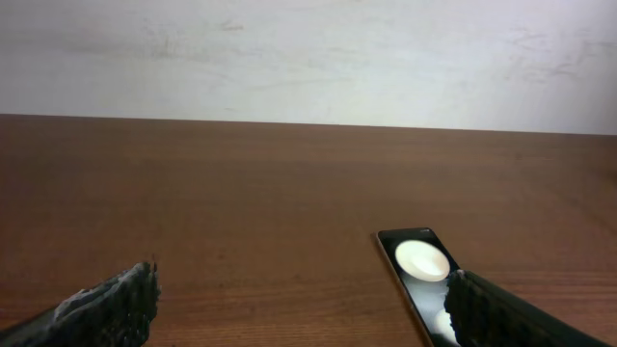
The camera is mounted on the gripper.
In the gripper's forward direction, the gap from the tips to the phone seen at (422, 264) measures 18cm.
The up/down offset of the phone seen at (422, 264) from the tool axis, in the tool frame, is 16cm down.
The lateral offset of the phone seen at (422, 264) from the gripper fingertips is 12cm to the right.
